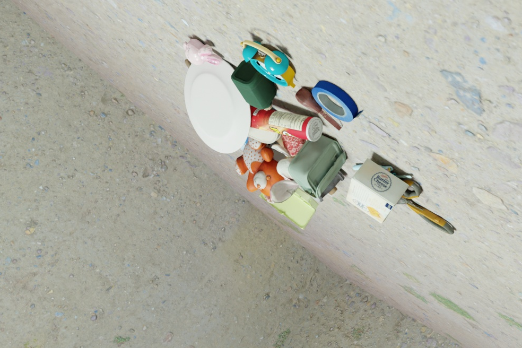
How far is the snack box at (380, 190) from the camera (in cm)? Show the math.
Edge pixels: (353, 175), (396, 204)
Physical size ~ 11.5 cm
Size in the image = sqrt((396 - 353)**2 + (204 - 175)**2) = 52 px
Focal length ~ 490 px
Distance = focal length * physical size / size in the image = 490 * 11.5 / 52 = 108.4 cm
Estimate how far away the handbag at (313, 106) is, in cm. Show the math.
Edge pixels: (302, 86), (339, 130)
Physical size ~ 11.2 cm
Size in the image = sqrt((339 - 302)**2 + (130 - 86)**2) = 57 px
Distance = focal length * physical size / size in the image = 490 * 11.2 / 57 = 96.3 cm
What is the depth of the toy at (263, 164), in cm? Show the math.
Edge pixels: (238, 156), (283, 180)
Physical size ~ 13.6 cm
Size in the image = sqrt((283 - 238)**2 + (180 - 156)**2) = 51 px
Distance = focal length * physical size / size in the image = 490 * 13.6 / 51 = 130.7 cm
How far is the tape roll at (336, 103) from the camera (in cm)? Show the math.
Edge pixels: (316, 83), (354, 118)
Physical size ~ 9.3 cm
Size in the image = sqrt((354 - 316)**2 + (118 - 83)**2) = 52 px
Distance = focal length * physical size / size in the image = 490 * 9.3 / 52 = 87.6 cm
